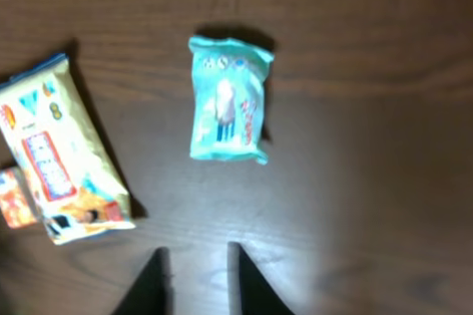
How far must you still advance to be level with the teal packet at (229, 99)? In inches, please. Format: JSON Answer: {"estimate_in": 9.0}
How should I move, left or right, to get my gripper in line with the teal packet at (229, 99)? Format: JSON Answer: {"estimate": "right"}
